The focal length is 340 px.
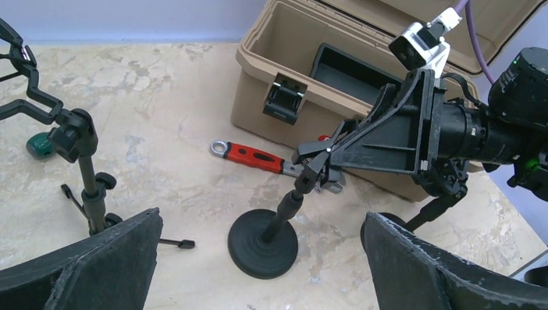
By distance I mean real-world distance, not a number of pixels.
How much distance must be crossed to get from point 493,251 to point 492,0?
0.478m

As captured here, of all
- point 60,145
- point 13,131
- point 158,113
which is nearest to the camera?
point 60,145

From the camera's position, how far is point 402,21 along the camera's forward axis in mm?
658

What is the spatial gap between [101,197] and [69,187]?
19.8 centimetres

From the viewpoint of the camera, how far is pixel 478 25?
2.091 feet

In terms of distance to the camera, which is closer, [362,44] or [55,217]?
[55,217]

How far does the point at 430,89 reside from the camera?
301 mm

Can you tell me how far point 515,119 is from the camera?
31.7 cm

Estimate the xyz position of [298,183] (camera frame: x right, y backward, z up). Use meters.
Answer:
(0.026, -0.355, -0.030)

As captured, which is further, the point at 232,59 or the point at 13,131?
the point at 232,59

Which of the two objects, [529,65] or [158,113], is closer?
[529,65]

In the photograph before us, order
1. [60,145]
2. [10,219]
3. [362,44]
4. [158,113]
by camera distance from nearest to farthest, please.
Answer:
[60,145] → [10,219] → [158,113] → [362,44]

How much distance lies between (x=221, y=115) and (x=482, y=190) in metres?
0.612

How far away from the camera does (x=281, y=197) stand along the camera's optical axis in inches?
22.75

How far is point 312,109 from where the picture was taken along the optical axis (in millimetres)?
542

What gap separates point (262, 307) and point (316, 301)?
3.28 inches

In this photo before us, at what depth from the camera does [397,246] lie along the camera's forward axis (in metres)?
0.105

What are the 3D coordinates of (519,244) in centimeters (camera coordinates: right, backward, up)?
(51.9, -68.5, -19.0)

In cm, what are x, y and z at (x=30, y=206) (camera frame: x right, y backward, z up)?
(-32.5, -44.9, -6.9)

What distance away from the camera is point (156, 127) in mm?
587

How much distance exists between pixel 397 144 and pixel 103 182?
0.290 metres

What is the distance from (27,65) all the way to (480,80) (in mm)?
894

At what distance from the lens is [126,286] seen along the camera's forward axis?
11.1cm
